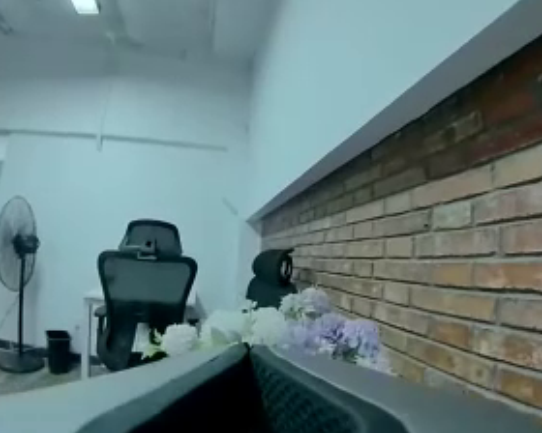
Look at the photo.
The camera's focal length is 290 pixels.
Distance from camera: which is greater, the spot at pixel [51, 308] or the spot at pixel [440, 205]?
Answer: the spot at pixel [51, 308]
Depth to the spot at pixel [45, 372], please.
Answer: 1.86 m
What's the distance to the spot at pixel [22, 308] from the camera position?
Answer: 1.94 m
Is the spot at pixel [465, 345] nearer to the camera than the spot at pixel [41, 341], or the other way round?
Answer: the spot at pixel [465, 345]
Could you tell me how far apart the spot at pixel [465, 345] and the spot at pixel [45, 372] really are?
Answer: 2.80 m
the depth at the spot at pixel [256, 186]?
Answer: 2.08 m
